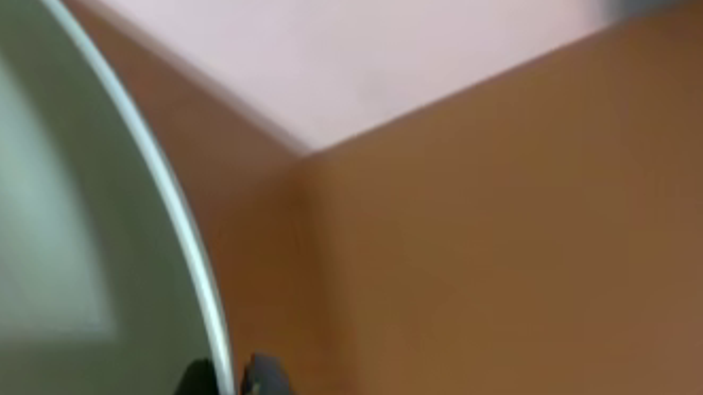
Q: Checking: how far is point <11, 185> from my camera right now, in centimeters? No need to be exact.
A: Point <11, 185> sits about 11 centimeters away.
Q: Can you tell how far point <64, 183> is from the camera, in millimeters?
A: Roughly 111 millimeters.
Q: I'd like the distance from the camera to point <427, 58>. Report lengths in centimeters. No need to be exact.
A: 78 centimeters from the camera.
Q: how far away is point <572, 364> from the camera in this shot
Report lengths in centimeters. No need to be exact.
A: Roughly 70 centimeters from the viewpoint.
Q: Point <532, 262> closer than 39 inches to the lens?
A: yep
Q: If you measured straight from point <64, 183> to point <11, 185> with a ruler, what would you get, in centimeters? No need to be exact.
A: approx 1 centimeter
